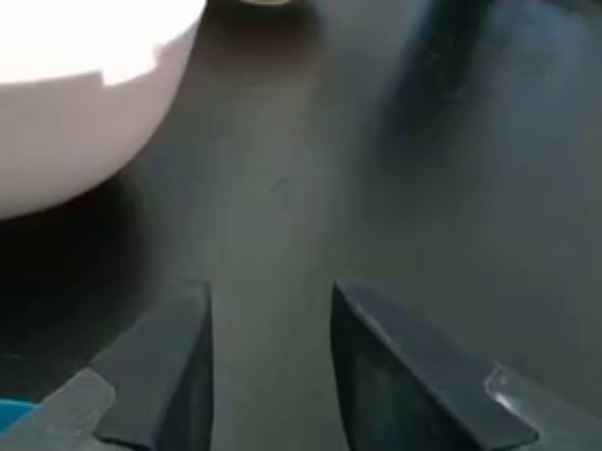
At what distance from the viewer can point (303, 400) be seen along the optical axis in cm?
24.7

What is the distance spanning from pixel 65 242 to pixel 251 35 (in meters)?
0.241

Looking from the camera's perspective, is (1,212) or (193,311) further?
(1,212)

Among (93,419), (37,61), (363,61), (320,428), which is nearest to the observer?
(93,419)

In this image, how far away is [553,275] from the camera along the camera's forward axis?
1.097ft

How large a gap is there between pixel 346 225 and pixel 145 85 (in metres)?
0.129

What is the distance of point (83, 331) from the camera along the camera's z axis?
247 millimetres

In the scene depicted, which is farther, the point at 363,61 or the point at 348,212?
the point at 363,61

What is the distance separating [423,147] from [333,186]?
2.97 inches

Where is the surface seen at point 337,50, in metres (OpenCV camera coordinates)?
(0.023, -0.118, 0.475)

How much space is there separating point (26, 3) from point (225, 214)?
5.87 inches

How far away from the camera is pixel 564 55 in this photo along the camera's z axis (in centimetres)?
54.7

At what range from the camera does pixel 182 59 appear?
261 millimetres

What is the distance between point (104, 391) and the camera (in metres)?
0.069

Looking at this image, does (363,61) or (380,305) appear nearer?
(380,305)

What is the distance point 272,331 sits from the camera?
269 mm

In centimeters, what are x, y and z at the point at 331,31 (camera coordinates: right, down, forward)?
(2.0, -13.8, 49.9)

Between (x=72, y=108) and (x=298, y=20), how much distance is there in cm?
31.9

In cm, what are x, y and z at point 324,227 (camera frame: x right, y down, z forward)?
(1.0, 0.1, 32.5)

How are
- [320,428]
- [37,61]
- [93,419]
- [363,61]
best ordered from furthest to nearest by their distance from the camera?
[363,61] > [37,61] > [320,428] > [93,419]

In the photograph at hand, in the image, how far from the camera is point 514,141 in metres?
0.425

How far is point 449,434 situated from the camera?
0.224ft

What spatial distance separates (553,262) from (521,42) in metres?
0.266
